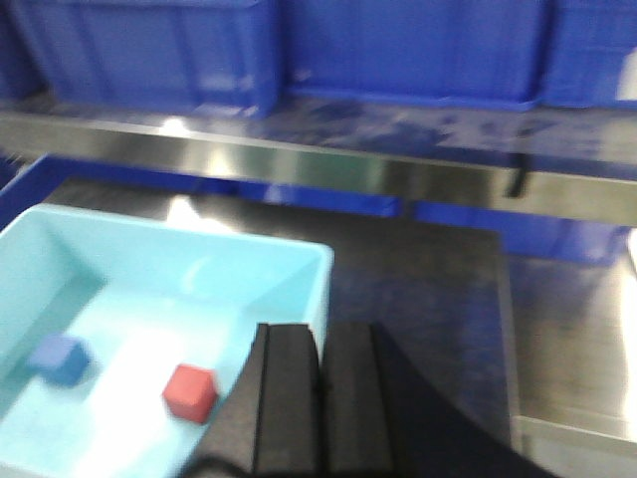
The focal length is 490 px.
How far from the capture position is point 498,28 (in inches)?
23.88

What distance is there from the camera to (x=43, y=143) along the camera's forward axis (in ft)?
2.131

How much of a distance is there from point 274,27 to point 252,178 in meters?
0.204

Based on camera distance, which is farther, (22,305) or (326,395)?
(22,305)

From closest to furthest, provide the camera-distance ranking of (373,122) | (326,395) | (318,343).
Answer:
(326,395) < (318,343) < (373,122)

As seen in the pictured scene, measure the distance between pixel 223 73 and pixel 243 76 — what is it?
0.026 m

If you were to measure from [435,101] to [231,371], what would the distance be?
44.7 cm

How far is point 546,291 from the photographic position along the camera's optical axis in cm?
98.8

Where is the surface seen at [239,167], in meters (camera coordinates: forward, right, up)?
(0.588, -0.094, 0.065)

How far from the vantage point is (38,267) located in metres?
0.506

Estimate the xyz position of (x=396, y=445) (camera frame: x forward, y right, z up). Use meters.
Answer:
(0.077, 0.012, -0.034)

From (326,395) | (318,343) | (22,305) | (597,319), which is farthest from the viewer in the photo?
(597,319)

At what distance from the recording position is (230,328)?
489mm

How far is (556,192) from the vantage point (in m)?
0.522

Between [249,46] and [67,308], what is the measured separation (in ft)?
1.198

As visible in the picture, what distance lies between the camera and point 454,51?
633 mm

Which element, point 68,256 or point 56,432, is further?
point 68,256

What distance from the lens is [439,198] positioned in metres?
0.549

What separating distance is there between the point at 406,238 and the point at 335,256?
0.090 m

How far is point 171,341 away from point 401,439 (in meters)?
0.441

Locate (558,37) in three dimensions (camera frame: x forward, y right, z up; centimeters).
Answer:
(59.3, 28.7, 22.1)

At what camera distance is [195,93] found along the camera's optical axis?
0.656m

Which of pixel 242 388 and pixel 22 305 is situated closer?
pixel 242 388
